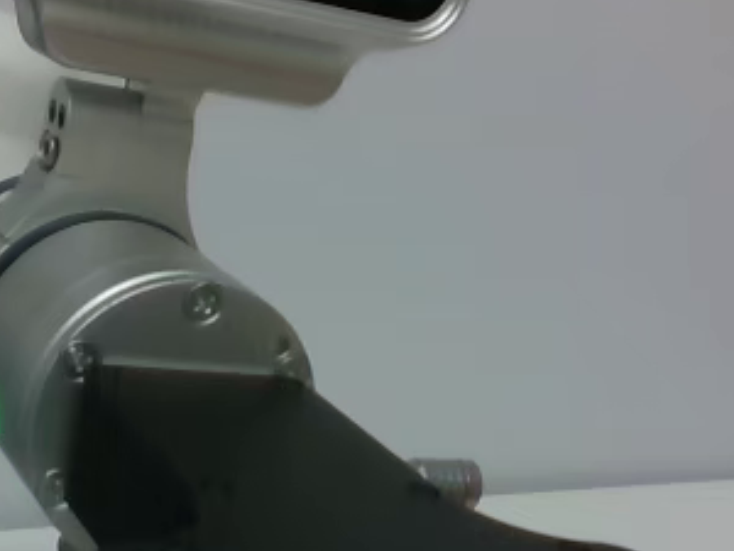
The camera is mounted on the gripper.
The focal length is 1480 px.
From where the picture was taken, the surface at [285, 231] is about 0.740 metres away.
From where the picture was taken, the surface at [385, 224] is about 0.749 metres away.
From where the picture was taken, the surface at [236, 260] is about 0.739 metres away.
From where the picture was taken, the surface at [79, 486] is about 0.247 metres away.
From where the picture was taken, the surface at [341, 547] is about 0.197 metres away.
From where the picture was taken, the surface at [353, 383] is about 0.770 metres away.
